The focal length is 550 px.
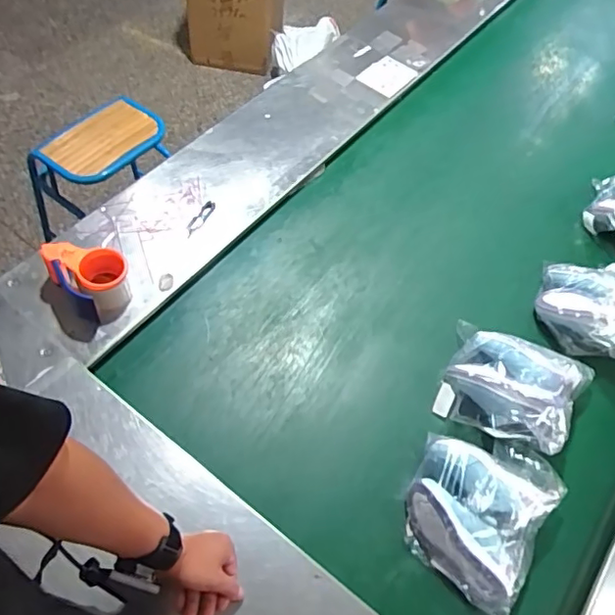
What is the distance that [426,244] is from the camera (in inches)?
44.20

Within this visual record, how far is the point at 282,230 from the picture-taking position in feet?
3.594

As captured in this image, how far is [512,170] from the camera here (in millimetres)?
1282

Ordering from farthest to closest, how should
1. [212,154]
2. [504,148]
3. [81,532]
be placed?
[504,148], [212,154], [81,532]

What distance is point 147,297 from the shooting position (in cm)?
97.1

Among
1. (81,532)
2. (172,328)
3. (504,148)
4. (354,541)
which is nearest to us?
(81,532)

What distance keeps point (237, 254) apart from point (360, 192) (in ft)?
1.032

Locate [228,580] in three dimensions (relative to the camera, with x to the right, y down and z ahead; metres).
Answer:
(-0.101, 0.350, 0.706)

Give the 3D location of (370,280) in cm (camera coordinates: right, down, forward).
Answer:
(12.1, -5.2, 105.5)

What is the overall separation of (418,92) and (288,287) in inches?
26.55

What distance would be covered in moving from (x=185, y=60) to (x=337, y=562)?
2.261 metres

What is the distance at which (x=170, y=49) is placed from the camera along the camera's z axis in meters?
2.485

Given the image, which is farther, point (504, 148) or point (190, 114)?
point (190, 114)

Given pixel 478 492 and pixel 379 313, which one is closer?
pixel 478 492

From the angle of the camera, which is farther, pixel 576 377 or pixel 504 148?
pixel 504 148

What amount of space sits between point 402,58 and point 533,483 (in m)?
1.069

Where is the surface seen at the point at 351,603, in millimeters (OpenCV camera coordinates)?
(58, 396, 736)

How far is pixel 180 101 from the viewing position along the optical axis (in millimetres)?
2303

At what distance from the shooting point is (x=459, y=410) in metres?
0.894

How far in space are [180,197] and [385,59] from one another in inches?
26.36

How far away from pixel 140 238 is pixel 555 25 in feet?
4.492

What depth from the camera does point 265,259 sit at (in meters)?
1.055

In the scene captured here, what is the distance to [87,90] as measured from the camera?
234.0 centimetres
